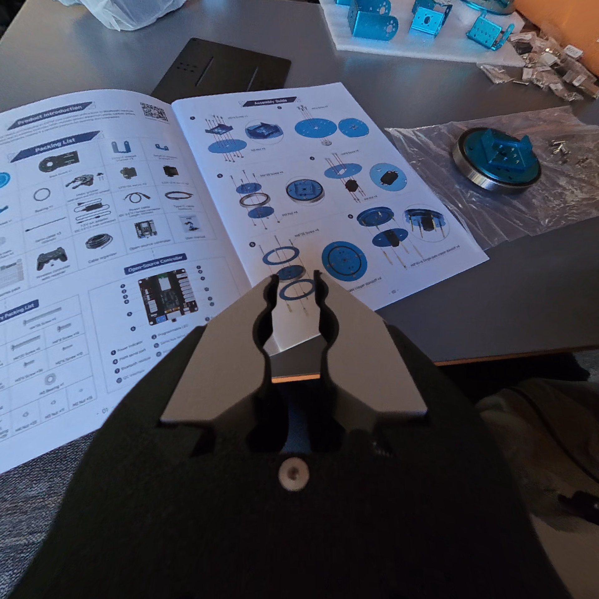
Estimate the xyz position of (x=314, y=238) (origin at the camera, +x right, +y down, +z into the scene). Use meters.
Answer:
(0.013, -0.053, 0.218)

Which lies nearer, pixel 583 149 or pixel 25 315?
pixel 25 315

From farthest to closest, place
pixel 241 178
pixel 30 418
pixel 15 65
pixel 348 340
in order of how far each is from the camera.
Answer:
pixel 15 65, pixel 241 178, pixel 30 418, pixel 348 340

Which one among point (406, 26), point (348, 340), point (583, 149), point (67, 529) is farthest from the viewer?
point (406, 26)

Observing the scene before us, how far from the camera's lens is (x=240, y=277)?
192 mm

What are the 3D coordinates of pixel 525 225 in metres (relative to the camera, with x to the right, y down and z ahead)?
(0.231, -0.076, 0.256)

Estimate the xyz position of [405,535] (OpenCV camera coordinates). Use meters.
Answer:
(0.018, 0.040, 0.042)

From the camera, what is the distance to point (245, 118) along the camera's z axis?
0.885ft

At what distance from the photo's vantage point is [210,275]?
0.18 m

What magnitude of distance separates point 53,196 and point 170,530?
244 mm

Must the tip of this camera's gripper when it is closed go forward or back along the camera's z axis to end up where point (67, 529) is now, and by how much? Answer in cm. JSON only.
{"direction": "back", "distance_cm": 10.7}

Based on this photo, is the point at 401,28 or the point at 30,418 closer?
the point at 30,418

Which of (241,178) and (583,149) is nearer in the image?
(241,178)

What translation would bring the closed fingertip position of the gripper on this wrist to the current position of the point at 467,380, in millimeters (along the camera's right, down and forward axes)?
(229, 125, 191)

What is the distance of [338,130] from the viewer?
283mm

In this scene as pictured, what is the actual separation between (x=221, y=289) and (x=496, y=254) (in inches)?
9.83

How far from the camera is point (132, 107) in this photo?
0.23 m

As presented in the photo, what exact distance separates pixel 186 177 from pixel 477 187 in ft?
0.97

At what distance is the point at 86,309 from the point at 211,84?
0.945 ft

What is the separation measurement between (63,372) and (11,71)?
0.34m

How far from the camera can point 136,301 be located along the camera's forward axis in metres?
0.16

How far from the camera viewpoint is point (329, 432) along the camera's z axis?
159mm

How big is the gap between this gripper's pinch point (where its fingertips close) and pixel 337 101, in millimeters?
278

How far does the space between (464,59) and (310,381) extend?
1.748 feet

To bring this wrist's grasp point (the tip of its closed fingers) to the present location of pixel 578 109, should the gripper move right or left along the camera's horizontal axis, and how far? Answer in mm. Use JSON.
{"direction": "right", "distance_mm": 406}

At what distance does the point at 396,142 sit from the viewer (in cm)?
28.3

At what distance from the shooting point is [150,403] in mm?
67
